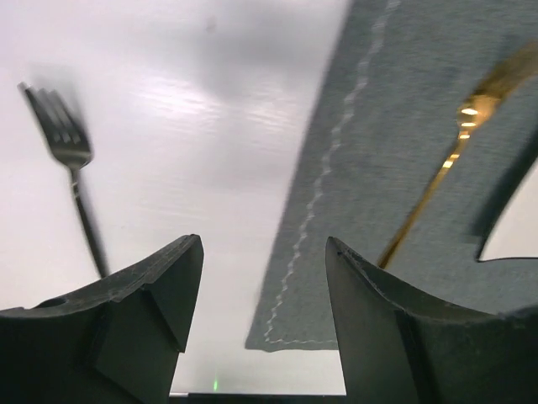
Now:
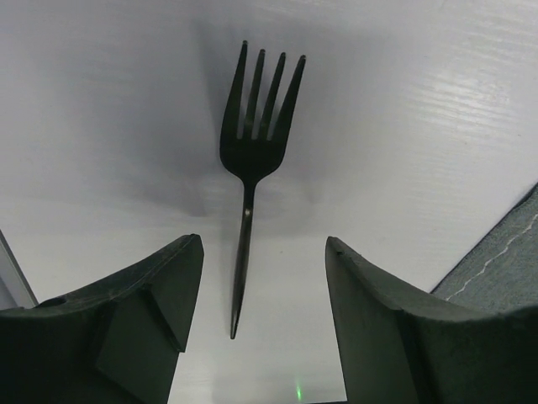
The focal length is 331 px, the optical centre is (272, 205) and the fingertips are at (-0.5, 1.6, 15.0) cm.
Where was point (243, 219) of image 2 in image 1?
[74, 195]
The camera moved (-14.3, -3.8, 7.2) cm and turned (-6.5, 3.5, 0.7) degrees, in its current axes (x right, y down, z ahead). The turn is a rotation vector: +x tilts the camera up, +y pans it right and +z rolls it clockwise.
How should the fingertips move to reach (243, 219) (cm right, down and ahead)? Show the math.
Match in image 1: (74, 195)
Lens distortion: small
With the camera's turn undone = (74, 195) rotated by (6.5, -3.5, -0.7) degrees = (43, 159)
Shift in x = 43 − 243 = -200 px
Pixels from centre = 43 − 272 = -229 px
Depth = (focal length × move right − pixels from centre × move ahead) / shift = (331 × (-14.3) − (-229) × 7.2) / (-200) = (-4733.3 − (-1648.8)) / (-200) = -3084.5 / (-200) = 15.4 cm
Right of the camera = (x − centre x) × depth / focal length = (243 − 272) × 15.4 / 331 = -1.3 cm
Down from the camera = (y − centre y) × depth / focal length = (219 − 205) × 15.4 / 331 = 0.7 cm
Offset = (right, down, depth) − fingertips = (-1.3, 0.7, 15.4) − (-0.5, 1.6, 15.0) = (-0.8, -0.9, 0.4) cm
Between the fingers? maybe
